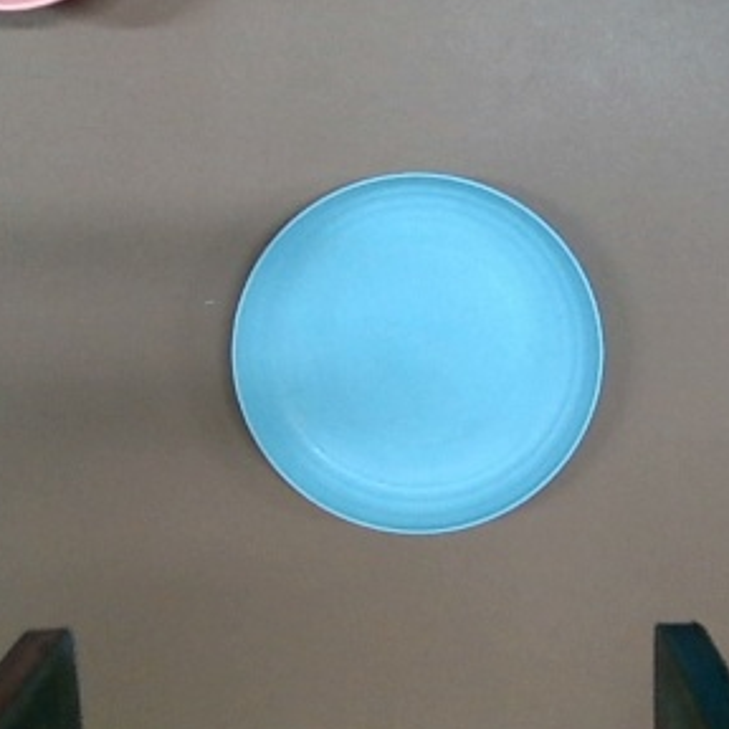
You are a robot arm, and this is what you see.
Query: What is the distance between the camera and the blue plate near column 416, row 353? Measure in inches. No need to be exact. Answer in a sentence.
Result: The camera is separated from the blue plate near column 416, row 353 by 21 inches.
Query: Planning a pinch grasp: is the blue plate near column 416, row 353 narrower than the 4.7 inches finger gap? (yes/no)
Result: no
